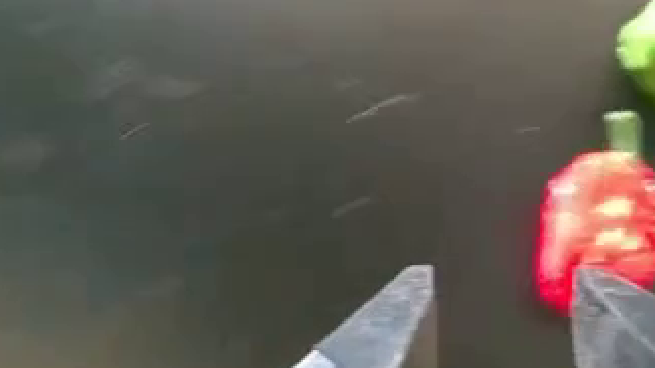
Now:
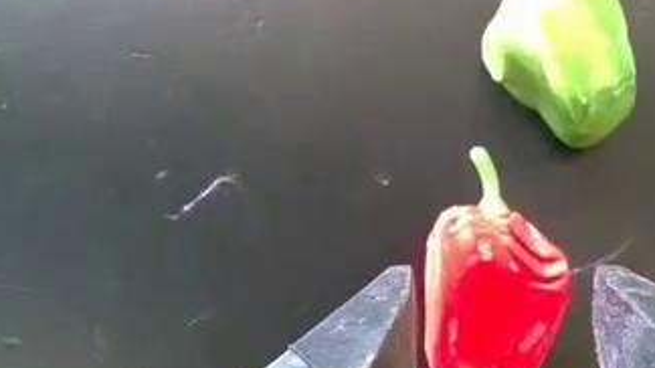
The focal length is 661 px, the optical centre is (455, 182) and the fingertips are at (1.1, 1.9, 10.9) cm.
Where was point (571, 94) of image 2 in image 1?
out of view
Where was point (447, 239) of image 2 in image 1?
[578, 178]
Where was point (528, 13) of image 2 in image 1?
out of view
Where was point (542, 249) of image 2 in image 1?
out of view
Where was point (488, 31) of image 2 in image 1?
[626, 28]
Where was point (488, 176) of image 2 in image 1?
[623, 136]
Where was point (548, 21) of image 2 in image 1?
out of view
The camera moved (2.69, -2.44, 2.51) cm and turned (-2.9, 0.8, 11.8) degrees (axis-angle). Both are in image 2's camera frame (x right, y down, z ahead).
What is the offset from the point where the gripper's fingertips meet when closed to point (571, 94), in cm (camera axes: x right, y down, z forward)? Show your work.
In image 1: out of view, so can't triangulate
Estimated depth ≈ 13.2 cm
Right of the camera = (x - centre x) · depth / focal length = (571 - 455) · 13.2 / 661 = 2.3 cm
Down from the camera = (y - centre y) · depth / focal length = (94 - 182) · 13.2 / 661 = -1.8 cm
From the fingertips = (right, down, depth) - fingertips = (2.3, -1.8, 13.2) - (1.1, 1.9, 10.9) = (1.2, -3.7, 2.3) cm
Between the fingers? no
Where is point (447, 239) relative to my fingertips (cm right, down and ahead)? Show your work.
In image 1: (578, 178)
Lens distortion: small
With the camera's turn undone = (578, 178) rotated by (2.9, -0.8, -11.8) degrees = (562, 121)
Disparity in y = 121 - 239 = -118 px
Pixels from centre = 121 - 182 = -61 px
Depth = (focal length · move down - pixels from centre · move ahead) / disparity = (661 · (-2.44) - (-61) · 2.51) / (-118) = (-1612.84 - (-153.11)) / (-118) = -1459.73 / (-118) = 12.4 cm
Right of the camera = (x - centre x) · depth / focal length = (447 - 455) · 12.4 / 661 = -0.2 cm
Down from the camera = (y - centre y) · depth / focal length = (239 - 182) · 12.4 / 661 = 1.1 cm
From the fingertips = (right, down, depth) - fingertips = (-0.2, 1.1, 12.4) - (1.1, 1.9, 10.9) = (-1.3, -0.8, 1.5) cm
Between the fingers? no
